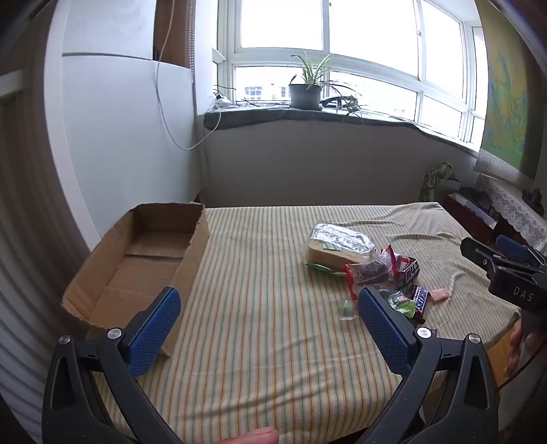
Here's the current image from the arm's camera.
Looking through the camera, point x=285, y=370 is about 18.7 cm away.
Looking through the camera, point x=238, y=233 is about 39.2 cm away.
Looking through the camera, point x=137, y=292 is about 26.0 cm away.
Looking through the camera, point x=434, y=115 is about 127.6 cm away.
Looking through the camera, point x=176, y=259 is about 32.4 cm away.
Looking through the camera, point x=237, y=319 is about 24.3 cm away.
